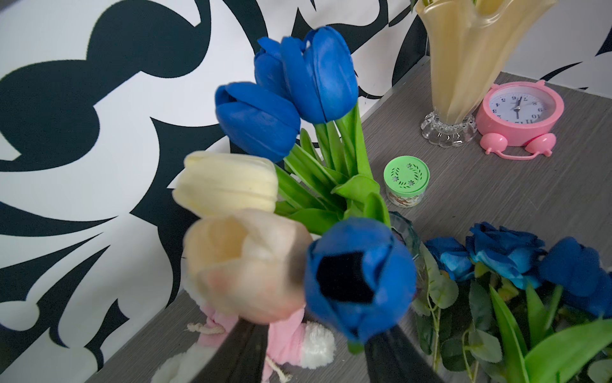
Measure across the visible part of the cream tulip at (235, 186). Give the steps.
True span ≈ 4.6 cm
Opposite edges: (177, 182), (277, 190)
Apparent span = √((277 - 177)² + (190 - 182)²) = 100 px
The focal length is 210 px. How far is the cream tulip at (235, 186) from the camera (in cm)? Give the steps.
Distance = focal length · true span / apparent span = 210 · 4.6 / 100 = 9.7 cm
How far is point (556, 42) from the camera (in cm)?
40.3
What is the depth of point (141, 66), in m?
0.236
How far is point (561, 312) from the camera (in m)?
0.217
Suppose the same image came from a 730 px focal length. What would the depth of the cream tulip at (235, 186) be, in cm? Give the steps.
Distance = focal length · true span / apparent span = 730 · 4.6 / 100 = 33.6 cm
